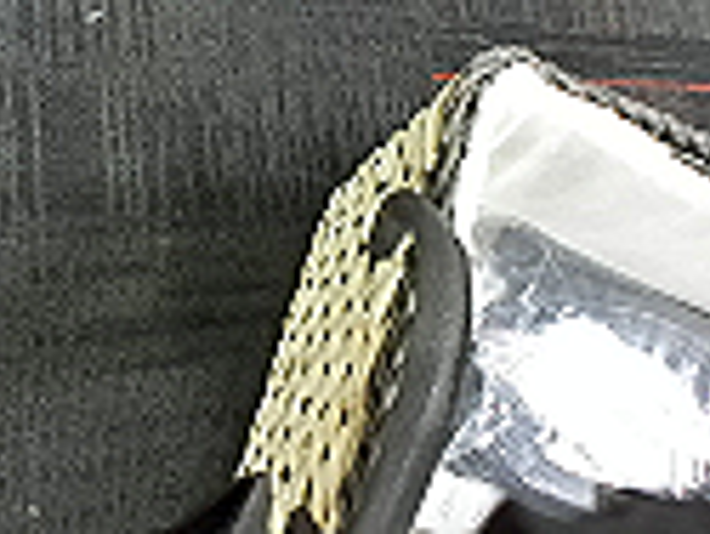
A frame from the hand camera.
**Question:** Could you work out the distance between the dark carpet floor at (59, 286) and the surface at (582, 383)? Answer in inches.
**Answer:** About 12.2 inches

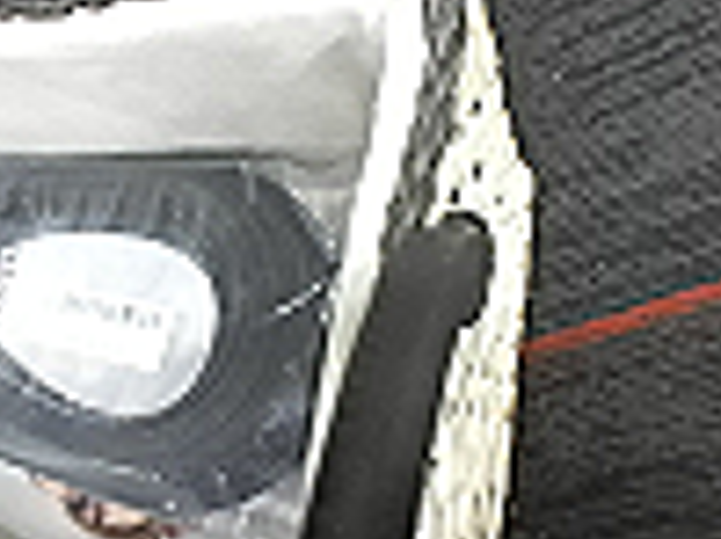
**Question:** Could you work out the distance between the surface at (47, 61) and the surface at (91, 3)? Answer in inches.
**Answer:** About 1.3 inches

